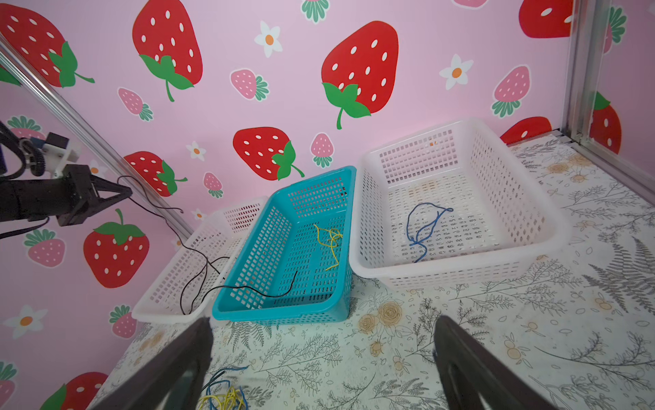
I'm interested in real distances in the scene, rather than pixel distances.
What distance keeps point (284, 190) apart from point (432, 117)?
415 millimetres

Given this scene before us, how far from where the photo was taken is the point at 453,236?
41.5 centimetres

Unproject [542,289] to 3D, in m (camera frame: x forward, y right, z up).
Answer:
(0.306, 0.293, -0.112)

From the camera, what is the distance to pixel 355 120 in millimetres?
583

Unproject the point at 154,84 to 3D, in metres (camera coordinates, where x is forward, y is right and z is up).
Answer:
(0.609, -0.451, 0.285)

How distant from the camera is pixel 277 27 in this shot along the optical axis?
1.621ft

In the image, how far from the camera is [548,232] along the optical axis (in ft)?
0.878

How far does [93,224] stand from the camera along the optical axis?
2.217 feet

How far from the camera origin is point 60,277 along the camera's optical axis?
0.590m

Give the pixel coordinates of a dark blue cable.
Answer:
(418, 236)

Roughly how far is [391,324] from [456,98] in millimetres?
468

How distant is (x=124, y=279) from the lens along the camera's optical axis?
2.326 feet

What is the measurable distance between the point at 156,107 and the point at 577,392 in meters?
0.943

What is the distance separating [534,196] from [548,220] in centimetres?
3.7

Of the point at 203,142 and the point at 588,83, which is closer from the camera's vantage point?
the point at 588,83

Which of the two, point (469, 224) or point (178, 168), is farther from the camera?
point (178, 168)

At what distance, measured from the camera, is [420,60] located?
19.21 inches

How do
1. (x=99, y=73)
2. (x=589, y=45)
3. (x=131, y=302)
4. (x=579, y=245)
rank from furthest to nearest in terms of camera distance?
(x=131, y=302) > (x=99, y=73) > (x=589, y=45) > (x=579, y=245)
